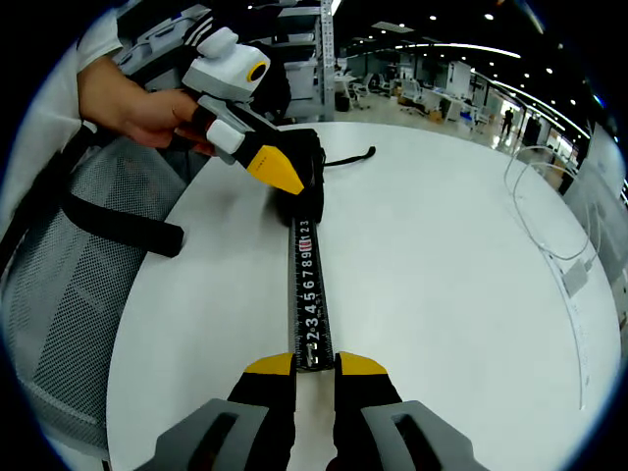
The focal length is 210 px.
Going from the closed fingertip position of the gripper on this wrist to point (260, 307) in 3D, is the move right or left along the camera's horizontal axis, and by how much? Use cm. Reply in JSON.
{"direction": "left", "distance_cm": 5.0}

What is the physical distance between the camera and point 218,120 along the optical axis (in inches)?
5.09

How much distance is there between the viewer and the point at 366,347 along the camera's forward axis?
136mm

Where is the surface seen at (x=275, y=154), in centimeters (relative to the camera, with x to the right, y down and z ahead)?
(-3.4, -7.6, 15.2)

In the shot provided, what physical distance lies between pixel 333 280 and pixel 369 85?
552.2 cm

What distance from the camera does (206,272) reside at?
0.596ft

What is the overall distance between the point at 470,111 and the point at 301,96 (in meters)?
4.22

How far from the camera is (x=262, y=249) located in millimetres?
198

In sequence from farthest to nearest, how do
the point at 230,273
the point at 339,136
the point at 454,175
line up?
1. the point at 339,136
2. the point at 454,175
3. the point at 230,273

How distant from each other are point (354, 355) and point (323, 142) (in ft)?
1.26

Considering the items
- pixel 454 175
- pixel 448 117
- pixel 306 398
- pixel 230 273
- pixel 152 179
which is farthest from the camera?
pixel 448 117

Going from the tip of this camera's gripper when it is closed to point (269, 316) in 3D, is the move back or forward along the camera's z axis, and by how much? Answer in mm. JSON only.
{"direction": "forward", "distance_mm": 28}

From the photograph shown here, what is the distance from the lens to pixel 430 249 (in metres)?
0.19

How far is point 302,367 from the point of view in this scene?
0.11 meters

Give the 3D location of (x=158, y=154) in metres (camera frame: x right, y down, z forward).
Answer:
(-0.269, -0.160, 0.246)

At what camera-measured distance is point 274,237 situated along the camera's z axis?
20.8 cm

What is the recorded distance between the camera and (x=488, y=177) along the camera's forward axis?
1.002 ft

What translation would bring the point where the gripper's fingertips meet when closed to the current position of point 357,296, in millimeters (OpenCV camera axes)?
(28, -23, 37)

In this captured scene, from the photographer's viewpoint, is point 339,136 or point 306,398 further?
point 339,136

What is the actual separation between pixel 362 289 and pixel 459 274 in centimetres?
10.4

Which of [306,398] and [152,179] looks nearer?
[306,398]

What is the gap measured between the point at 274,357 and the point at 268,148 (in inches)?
5.81

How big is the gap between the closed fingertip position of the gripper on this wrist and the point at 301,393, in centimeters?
4.0

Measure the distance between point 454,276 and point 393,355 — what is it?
10.1cm

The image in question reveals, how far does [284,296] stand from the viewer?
165 mm

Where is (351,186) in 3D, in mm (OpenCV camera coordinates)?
(45, -82, 262)

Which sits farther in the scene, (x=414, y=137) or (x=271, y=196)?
(x=414, y=137)
